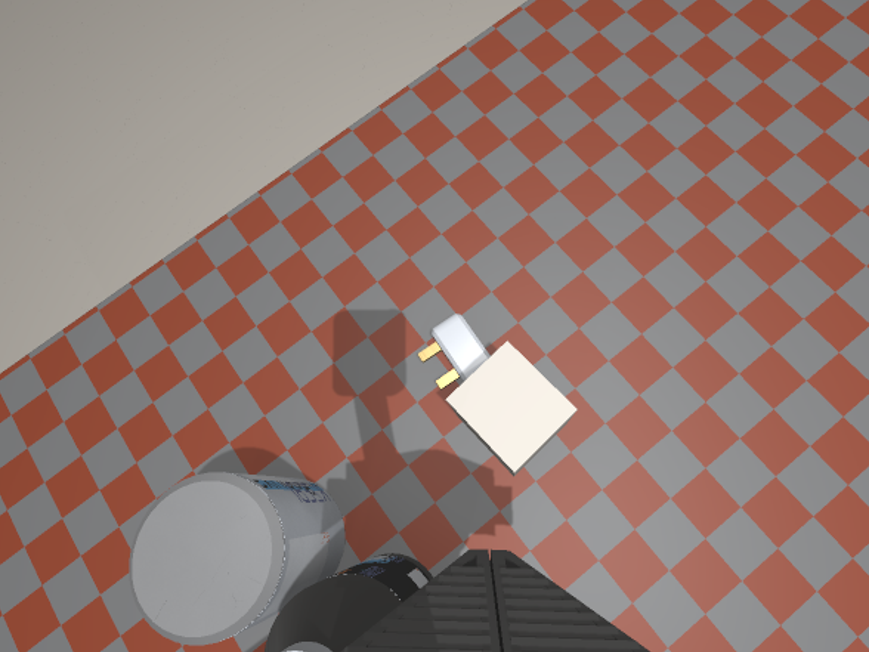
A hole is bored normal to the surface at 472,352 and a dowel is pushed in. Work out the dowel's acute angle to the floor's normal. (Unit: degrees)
1
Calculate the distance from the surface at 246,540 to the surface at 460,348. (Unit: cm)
17
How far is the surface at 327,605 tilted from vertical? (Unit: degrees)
29
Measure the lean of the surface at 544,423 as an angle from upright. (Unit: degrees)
90
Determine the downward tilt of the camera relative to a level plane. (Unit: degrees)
72
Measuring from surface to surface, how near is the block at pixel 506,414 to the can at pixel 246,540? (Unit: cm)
9
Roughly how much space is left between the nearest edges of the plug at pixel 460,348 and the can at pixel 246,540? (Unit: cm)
10
